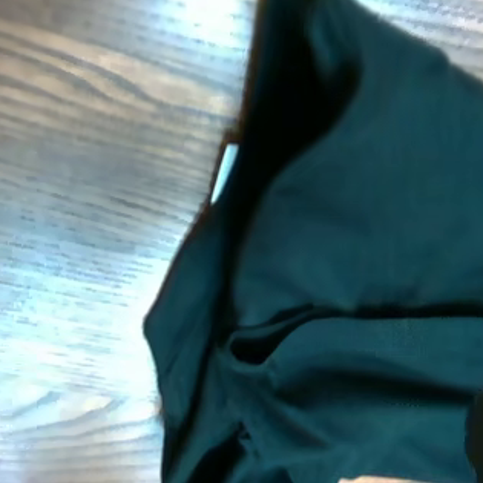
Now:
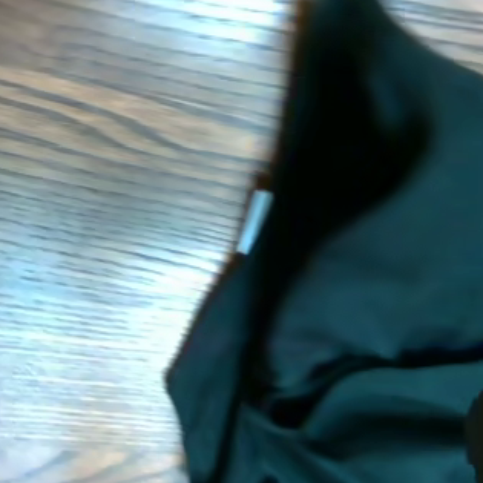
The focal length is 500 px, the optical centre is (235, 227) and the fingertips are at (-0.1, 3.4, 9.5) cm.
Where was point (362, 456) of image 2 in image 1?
[324, 405]
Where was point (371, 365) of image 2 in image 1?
[331, 314]
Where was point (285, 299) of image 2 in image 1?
[246, 240]
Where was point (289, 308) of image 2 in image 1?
[248, 248]
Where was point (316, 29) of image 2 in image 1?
out of view
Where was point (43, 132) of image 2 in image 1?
[41, 82]
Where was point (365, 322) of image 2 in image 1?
[323, 274]
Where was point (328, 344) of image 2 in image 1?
[289, 291]
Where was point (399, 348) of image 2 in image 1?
[357, 301]
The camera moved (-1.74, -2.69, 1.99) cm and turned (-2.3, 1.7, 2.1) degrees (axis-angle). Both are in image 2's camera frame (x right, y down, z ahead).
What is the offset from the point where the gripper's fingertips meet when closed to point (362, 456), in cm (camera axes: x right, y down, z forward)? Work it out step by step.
Same point in image 1: (324, 405)
Lens distortion: small
With the camera's turn undone = (324, 405) rotated by (2.3, -1.7, -2.1) degrees = (314, 379)
Disparity in y = 379 - 456 = -77 px
Pixels from centre = 379 - 227 = 152 px
Depth = (focal length * move down - pixels from centre * move ahead) / disparity = (500 * (-2.69) - 152 * 1.99) / (-77) = (-1345 - 302.48) / (-77) = -1647.48 / (-77) = 21.4 cm
Right of the camera = (x - centre x) * depth / focal length = (362 - 235) * 21.4 / 500 = 5.4 cm
Down from the camera = (y - centre y) * depth / focal length = (456 - 227) * 21.4 / 500 = 9.8 cm
Offset = (right, down, depth) - fingertips = (5.4, 9.8, 21.4) - (-0.1, 3.4, 9.5) = (5.5, 6.4, 11.9) cm
If I closed now, would that point be between the fingertips? no
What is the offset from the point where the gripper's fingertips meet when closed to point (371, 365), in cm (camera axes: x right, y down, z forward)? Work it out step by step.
Same point in image 1: (331, 314)
Lens distortion: small
With the camera's turn undone = (331, 314) rotated by (2.3, -1.7, -2.1) degrees = (318, 290)
Disparity in y = 290 - 365 = -75 px
Pixels from centre = 290 - 227 = 63 px
Depth = (focal length * move down - pixels from centre * move ahead) / disparity = (500 * (-2.69) - 63 * 1.99) / (-75) = (-1345 - 125.37) / (-75) = -1470.37 / (-75) = 19.6 cm
Right of the camera = (x - centre x) * depth / focal length = (371 - 235) * 19.6 / 500 = 5.3 cm
Down from the camera = (y - centre y) * depth / focal length = (365 - 227) * 19.6 / 500 = 5.4 cm
Offset = (right, down, depth) - fingertips = (5.3, 5.4, 19.6) - (-0.1, 3.4, 9.5) = (5.4, 2.0, 10.1) cm
If I closed now, would that point be between the fingertips? no
